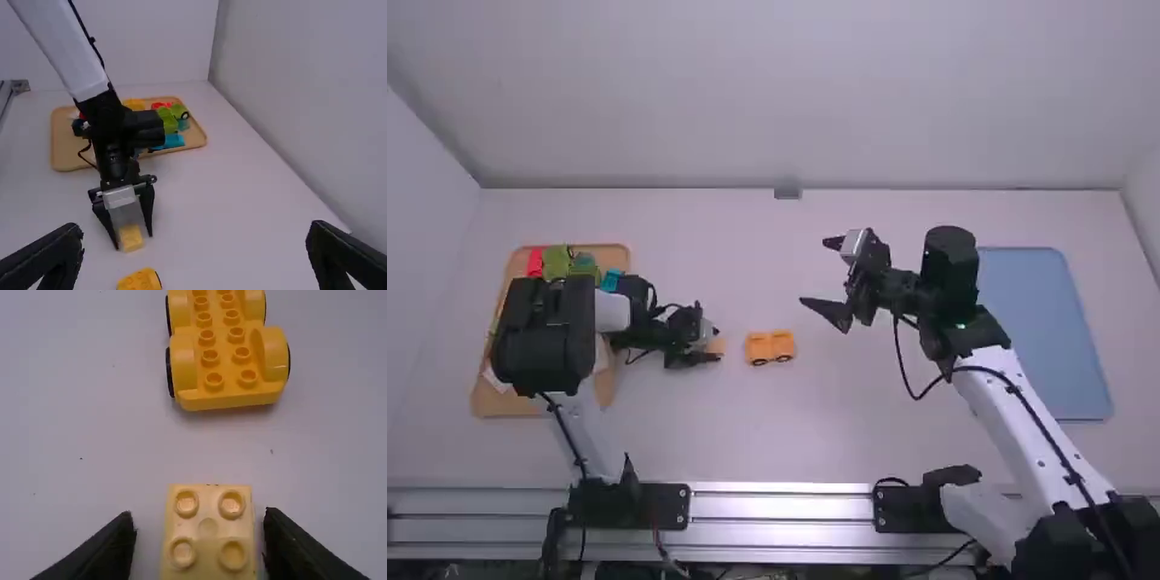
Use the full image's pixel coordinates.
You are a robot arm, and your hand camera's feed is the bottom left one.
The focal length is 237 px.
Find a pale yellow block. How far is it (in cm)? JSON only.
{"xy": [207, 550], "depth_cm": 8.0}
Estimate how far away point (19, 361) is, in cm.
15.7
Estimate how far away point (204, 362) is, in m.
0.118
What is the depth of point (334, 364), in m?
0.145
